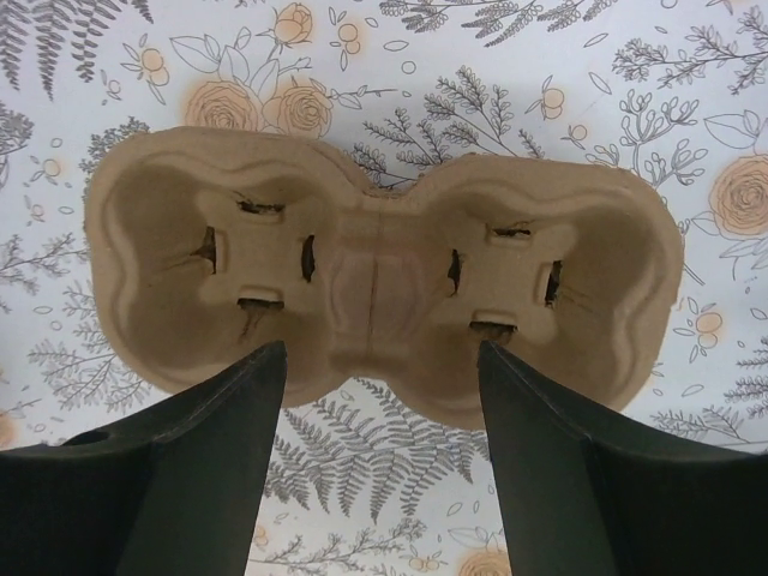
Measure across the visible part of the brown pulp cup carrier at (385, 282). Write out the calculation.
Real size ≈ 21.0 cm
Edges: (92, 255), (668, 309)
Size in pixels = sqrt((668 - 92)^2 + (309 - 255)^2) = 579 px
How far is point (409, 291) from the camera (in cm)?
18.1
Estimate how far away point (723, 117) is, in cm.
21.6
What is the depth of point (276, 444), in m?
0.28
